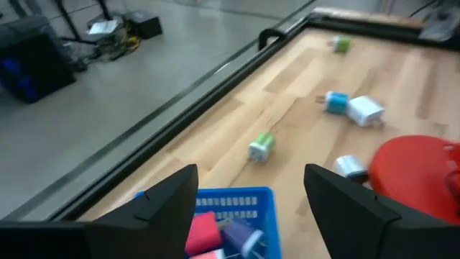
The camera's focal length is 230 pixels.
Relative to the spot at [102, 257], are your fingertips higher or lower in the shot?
Higher
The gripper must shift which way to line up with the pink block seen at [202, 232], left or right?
Left!
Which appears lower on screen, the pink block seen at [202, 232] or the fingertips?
The pink block seen at [202, 232]
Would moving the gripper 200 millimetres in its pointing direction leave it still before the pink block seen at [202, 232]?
No
